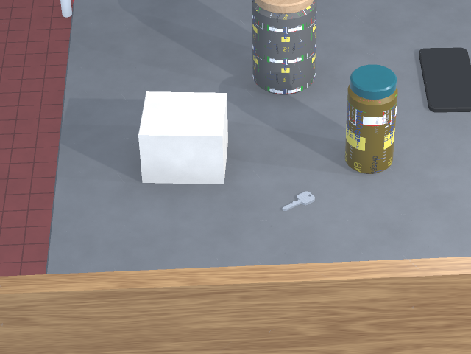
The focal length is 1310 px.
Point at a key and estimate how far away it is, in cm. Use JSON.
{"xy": [302, 200], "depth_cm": 162.8}
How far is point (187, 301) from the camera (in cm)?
105.8
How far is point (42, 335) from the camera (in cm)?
107.7
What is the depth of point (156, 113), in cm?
164.5
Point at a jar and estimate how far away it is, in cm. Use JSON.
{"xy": [371, 119], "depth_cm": 160.5}
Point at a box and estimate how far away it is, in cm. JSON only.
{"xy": [184, 138], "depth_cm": 161.4}
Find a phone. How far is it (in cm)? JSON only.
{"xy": [447, 79], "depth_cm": 180.8}
